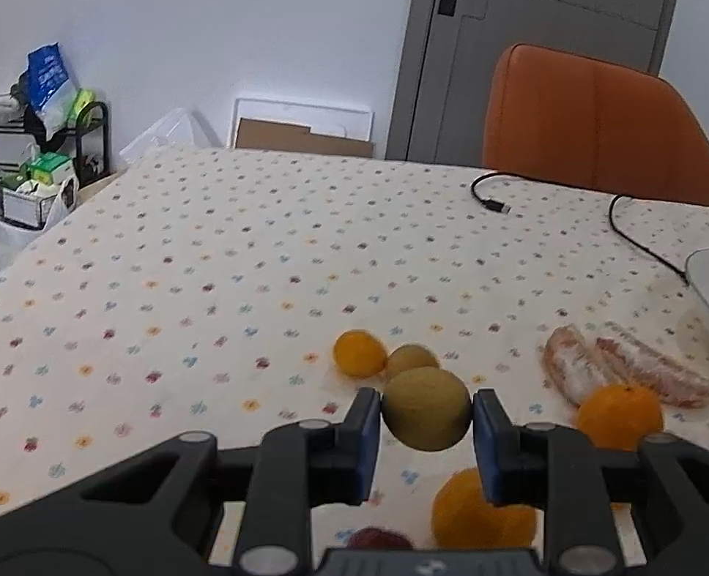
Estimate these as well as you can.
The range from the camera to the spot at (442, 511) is 18.0 centimeters.
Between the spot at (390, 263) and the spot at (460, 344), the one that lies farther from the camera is the spot at (390, 263).
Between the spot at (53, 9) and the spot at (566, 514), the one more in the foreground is the spot at (566, 514).
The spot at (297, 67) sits 169.9 centimeters from the camera.
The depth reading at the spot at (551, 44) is 160.4 centimeters.
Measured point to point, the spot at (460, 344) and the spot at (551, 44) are 165.0 centimeters apart.
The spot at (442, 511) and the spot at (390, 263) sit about 23.4 centimeters from each other.
